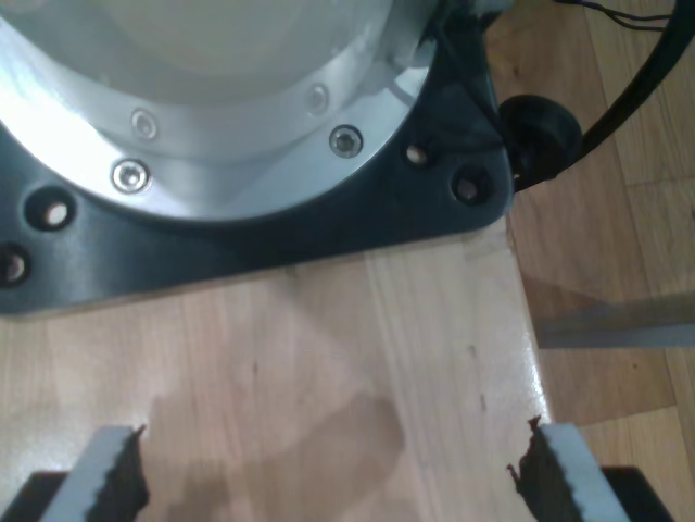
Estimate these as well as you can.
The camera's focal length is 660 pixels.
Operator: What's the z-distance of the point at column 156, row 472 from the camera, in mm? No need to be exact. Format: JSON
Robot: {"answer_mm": 168}
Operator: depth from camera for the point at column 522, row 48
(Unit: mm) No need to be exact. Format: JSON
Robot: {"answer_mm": 1007}
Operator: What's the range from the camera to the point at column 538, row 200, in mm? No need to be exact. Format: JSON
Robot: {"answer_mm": 949}
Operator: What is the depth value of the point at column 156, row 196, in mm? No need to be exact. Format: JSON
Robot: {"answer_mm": 161}
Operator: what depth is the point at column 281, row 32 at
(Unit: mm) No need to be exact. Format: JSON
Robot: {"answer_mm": 119}
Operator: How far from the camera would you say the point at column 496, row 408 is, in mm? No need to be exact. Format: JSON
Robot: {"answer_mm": 180}
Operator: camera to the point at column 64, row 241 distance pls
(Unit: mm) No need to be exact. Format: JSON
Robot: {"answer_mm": 167}
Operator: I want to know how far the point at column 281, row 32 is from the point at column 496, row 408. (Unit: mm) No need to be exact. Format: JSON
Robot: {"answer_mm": 113}
